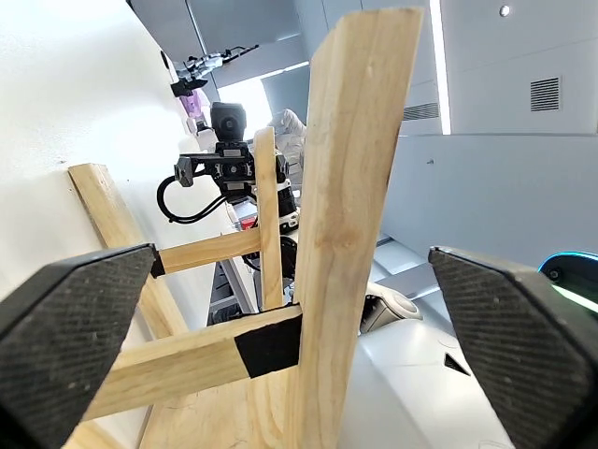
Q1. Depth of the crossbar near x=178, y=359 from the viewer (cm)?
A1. Maybe 9.7 cm.

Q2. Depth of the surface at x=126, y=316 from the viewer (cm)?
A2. Maybe 7.9 cm.

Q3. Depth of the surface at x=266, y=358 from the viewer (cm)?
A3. Maybe 10.2 cm.

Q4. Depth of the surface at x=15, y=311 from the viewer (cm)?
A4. Maybe 4.7 cm.

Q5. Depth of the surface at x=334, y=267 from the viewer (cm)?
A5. Maybe 7.8 cm.

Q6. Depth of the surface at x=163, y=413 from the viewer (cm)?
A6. Maybe 24.9 cm.

